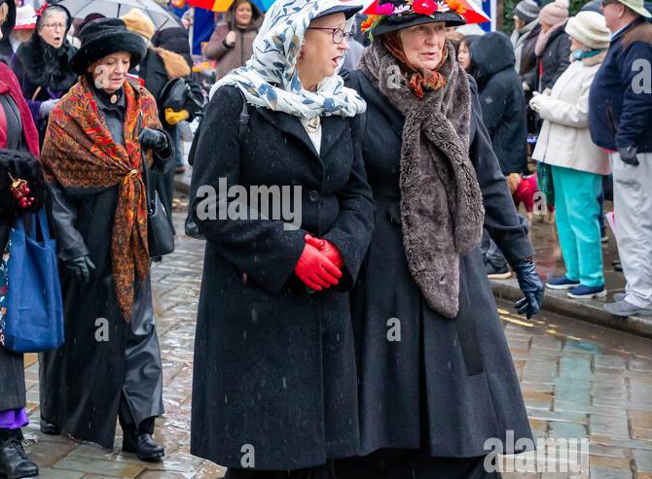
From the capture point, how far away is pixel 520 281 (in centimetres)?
508

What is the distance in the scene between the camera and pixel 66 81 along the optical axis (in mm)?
8540

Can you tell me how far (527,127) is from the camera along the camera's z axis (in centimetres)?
1269

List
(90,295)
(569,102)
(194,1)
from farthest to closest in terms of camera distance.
(194,1)
(569,102)
(90,295)

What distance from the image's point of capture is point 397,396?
4.68 metres

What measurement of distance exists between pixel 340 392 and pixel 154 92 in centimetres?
647

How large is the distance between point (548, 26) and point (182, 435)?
20.9 ft

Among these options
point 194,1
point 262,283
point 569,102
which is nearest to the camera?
point 262,283

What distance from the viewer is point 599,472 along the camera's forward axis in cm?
634

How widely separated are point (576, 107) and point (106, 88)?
447 centimetres

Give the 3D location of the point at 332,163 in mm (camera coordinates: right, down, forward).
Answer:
(20, -239, 4619)

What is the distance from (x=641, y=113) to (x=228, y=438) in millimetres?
5435

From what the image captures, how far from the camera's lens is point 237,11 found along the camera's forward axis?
12.0 m

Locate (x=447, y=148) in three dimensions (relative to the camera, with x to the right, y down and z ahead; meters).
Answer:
(0.39, -0.30, 4.78)

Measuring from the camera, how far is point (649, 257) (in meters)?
9.61

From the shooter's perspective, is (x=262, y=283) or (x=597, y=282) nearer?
(x=262, y=283)

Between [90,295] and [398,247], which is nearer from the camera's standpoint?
[398,247]

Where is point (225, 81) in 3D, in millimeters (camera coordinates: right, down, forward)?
(-319, -502, 4622)

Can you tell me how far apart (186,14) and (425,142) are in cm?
1567

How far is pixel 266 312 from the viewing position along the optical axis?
4581 mm

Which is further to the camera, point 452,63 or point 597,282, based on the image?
point 597,282

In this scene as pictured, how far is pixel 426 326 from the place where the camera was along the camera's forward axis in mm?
4693

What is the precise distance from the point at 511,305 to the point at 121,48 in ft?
16.5
